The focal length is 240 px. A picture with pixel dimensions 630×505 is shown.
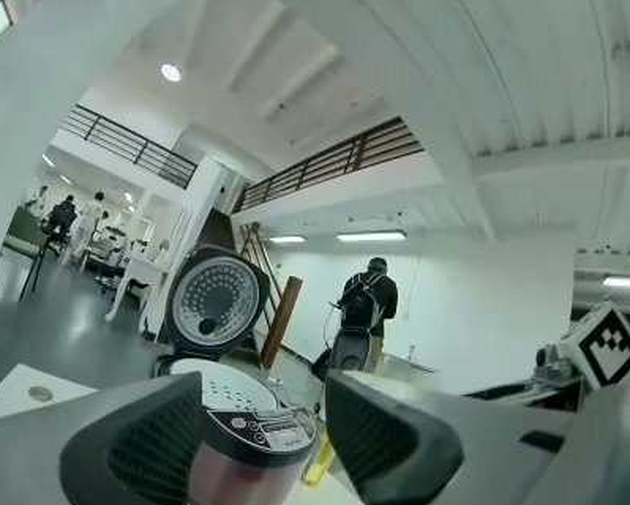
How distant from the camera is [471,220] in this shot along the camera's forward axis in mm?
2863

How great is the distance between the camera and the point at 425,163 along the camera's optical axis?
234.6 centimetres

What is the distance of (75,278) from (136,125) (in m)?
4.034

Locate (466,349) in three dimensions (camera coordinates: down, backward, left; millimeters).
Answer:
(1065, -2463, -1754)

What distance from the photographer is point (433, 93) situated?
1465 millimetres

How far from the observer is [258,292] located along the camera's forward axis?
2.006ft

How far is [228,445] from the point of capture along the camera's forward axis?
241 millimetres

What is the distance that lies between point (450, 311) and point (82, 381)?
3.625m

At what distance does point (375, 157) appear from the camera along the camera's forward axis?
10.348 feet

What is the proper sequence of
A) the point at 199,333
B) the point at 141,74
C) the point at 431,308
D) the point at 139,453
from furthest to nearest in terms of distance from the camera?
1. the point at 141,74
2. the point at 431,308
3. the point at 199,333
4. the point at 139,453

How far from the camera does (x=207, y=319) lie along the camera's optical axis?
0.524 m

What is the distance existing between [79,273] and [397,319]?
16.288 feet

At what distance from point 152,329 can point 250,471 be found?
7.918 feet

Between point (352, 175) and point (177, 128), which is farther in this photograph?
point (177, 128)

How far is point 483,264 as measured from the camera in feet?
8.985

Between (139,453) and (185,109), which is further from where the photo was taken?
(185,109)

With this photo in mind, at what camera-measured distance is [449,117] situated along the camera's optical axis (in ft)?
5.372

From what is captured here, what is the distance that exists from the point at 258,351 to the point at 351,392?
127.39 inches

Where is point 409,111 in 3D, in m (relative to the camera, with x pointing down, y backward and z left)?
(-0.972, -1.526, -0.689)

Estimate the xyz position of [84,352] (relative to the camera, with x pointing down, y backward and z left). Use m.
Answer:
(0.773, -1.175, 1.694)

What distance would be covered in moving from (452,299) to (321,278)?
7.388ft

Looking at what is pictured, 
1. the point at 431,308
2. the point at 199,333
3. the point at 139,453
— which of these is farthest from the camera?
the point at 431,308
